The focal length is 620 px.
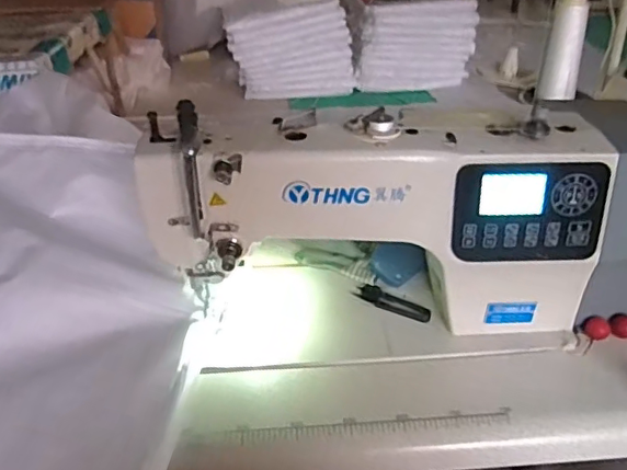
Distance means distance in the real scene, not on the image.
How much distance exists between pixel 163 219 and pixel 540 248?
1.233 feet

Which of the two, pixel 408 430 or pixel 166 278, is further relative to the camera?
pixel 166 278

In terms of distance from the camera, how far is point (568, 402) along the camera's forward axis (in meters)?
0.60

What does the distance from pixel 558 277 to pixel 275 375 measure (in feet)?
1.06

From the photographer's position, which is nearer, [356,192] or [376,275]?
[356,192]

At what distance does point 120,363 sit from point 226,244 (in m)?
0.17

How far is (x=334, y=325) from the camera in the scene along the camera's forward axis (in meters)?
0.71

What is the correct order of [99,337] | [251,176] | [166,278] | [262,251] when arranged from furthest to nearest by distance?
[262,251]
[166,278]
[99,337]
[251,176]

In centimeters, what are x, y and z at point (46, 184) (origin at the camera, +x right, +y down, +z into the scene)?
(-34.0, -6.4, 80.3)

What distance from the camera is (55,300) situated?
675 millimetres

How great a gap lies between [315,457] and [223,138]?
314 millimetres

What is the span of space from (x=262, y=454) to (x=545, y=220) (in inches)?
13.89

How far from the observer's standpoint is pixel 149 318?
70.3 centimetres

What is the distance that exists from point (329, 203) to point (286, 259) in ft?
0.74

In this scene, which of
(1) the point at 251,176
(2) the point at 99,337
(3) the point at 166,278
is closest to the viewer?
(1) the point at 251,176

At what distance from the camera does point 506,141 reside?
592mm

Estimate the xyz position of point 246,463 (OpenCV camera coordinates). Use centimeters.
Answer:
(-6.2, 21.3, 57.7)

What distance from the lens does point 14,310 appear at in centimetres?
65.6

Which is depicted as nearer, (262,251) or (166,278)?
(166,278)

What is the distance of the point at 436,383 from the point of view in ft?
2.05

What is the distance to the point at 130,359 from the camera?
2.136ft

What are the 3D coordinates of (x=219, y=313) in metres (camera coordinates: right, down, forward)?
(-0.109, 0.092, 0.728)

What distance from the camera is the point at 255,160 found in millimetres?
571
